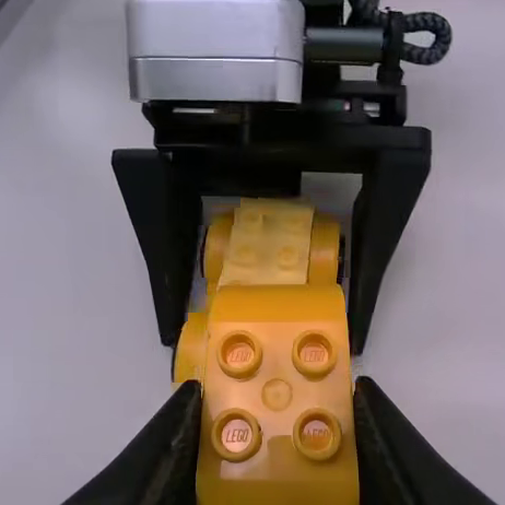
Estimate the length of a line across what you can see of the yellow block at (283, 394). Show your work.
Real span ≈ 3.1 cm
Opposite edges: (203, 394), (351, 394)
Apparent span = 351 - 203 = 148 px
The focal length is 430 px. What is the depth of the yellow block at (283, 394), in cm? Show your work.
Depth = focal length × real span / apparent span = 430 × 3.1 / 148 = 9.0 cm
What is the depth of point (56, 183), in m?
0.24
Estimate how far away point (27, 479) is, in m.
0.16
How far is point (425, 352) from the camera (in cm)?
17.8
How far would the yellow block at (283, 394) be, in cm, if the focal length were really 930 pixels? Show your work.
Depth = focal length × real span / apparent span = 930 × 3.1 / 148 = 19.5 cm
